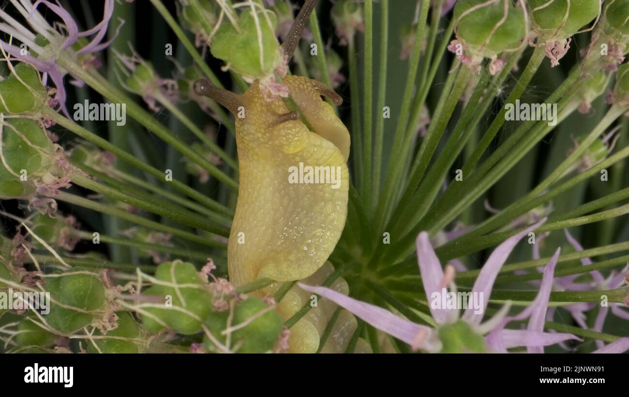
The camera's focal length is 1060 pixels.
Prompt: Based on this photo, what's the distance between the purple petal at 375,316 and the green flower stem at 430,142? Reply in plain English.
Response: 0.020 m or so.

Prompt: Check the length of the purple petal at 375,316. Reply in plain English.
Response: 0.012 m or so.

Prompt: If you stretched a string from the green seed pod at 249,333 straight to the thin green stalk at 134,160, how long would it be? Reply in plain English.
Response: roughly 0.027 m

